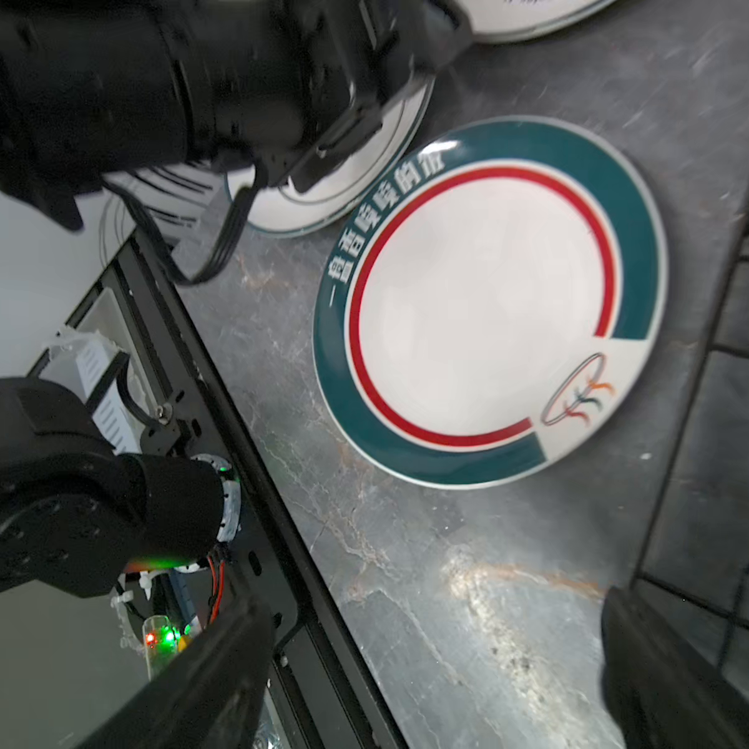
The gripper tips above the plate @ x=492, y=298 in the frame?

No.

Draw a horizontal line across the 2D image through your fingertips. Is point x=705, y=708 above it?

No.

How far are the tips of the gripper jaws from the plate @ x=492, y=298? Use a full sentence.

The separation between the fingertips and the plate @ x=492, y=298 measures 174 mm.

